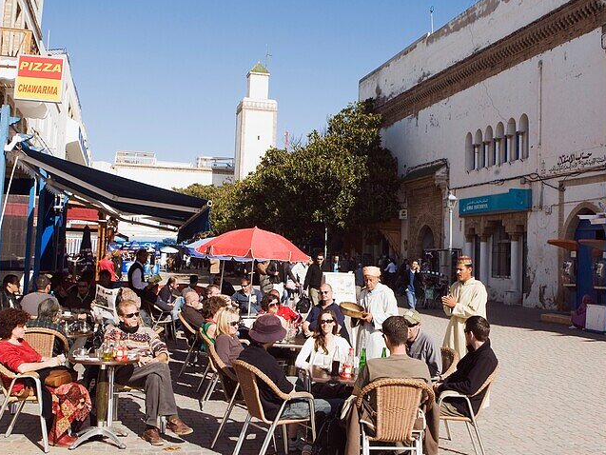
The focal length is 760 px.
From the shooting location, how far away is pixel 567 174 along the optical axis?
20999 mm

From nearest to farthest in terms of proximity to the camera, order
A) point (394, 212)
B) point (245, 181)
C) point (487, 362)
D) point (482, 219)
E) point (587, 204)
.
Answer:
point (487, 362), point (587, 204), point (482, 219), point (394, 212), point (245, 181)

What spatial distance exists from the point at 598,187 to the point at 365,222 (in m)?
15.1

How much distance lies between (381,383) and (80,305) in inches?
385

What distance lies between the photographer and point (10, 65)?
332 inches

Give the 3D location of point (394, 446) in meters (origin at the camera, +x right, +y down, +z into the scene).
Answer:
(0.66, 1.58, 5.52)

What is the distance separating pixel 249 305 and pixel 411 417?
8.07 meters

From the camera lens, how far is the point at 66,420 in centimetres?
648

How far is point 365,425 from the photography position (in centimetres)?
536

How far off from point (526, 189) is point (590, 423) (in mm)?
16239

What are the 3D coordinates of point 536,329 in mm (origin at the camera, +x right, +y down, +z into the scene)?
(5305, 2327, 17106)

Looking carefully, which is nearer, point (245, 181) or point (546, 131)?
point (546, 131)

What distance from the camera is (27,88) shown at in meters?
8.78

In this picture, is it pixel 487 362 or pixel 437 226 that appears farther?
pixel 437 226

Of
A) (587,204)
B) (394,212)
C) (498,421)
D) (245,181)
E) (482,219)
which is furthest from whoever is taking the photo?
(245,181)

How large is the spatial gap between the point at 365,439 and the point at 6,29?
12.8m

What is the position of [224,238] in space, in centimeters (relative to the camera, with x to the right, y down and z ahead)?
(-136, 18, 1326)

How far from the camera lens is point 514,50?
24306mm

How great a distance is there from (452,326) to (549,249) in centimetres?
1505

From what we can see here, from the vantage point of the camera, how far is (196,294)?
10897 mm

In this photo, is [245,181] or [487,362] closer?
[487,362]

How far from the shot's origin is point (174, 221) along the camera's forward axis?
16491 mm

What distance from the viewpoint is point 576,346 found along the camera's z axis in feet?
46.0
